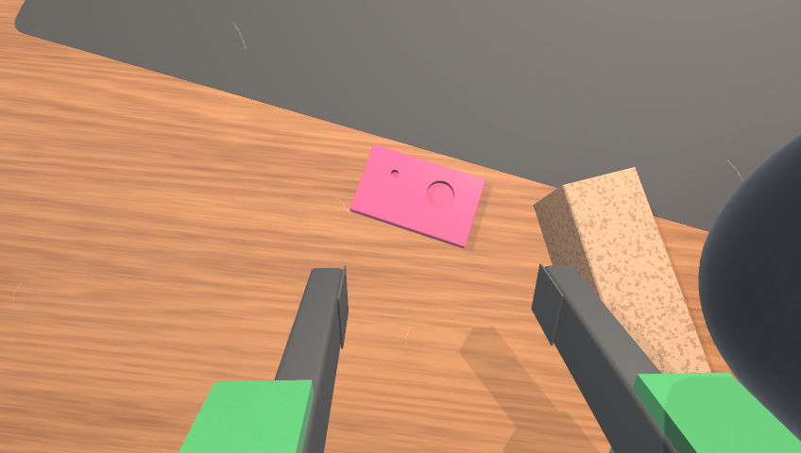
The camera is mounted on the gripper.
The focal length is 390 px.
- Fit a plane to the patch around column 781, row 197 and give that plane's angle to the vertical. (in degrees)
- 4 deg.
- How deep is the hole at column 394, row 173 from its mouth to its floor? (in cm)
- 0.5 centimeters.
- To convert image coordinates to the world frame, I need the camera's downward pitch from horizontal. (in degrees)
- 80 deg.
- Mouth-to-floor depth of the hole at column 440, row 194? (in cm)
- 0.6 centimeters.
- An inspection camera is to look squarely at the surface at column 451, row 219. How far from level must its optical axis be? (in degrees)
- 90 deg.
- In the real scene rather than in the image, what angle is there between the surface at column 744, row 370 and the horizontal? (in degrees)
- 72 deg.
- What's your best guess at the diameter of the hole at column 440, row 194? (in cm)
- 1.7 centimeters.
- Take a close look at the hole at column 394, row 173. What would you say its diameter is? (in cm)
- 0.5 centimeters.
